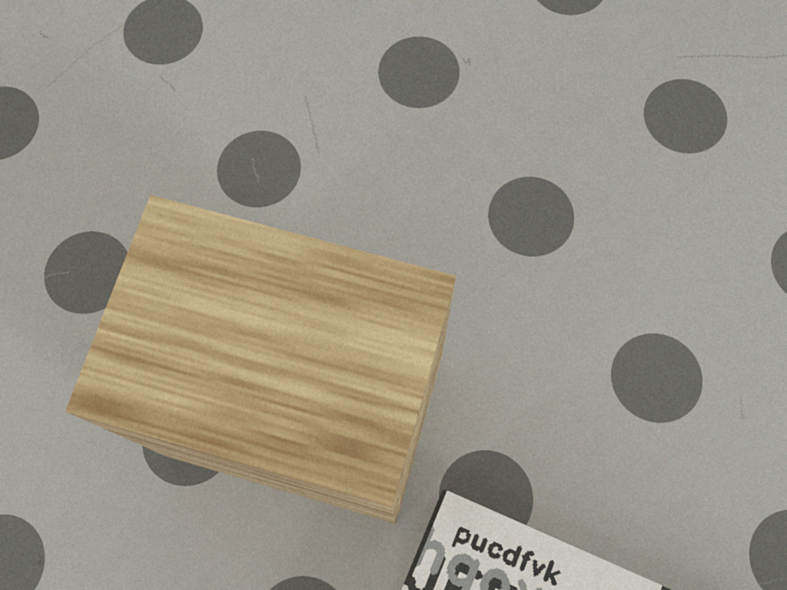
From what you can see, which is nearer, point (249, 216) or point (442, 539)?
point (442, 539)

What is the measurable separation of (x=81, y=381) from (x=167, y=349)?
0.02 metres

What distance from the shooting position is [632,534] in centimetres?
21.9

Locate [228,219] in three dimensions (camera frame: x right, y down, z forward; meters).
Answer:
(-0.032, -0.015, 0.169)

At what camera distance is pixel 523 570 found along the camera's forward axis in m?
0.20

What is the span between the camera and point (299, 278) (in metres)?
0.17

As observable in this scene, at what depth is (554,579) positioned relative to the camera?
0.654 feet

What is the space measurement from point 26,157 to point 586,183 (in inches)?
6.28

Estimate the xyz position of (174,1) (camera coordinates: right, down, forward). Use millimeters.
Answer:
(-66, -89, 266)

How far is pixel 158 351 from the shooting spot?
16.2 centimetres

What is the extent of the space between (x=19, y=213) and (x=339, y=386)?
13.5 centimetres

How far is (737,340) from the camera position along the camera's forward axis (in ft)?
0.77

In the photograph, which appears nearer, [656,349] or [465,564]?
[465,564]

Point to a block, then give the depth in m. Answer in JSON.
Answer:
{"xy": [268, 356], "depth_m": 0.161}

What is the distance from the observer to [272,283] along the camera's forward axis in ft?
0.54

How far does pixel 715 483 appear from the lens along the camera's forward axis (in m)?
0.22

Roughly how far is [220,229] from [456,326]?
86 millimetres

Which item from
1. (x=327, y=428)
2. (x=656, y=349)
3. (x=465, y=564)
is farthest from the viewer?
(x=656, y=349)
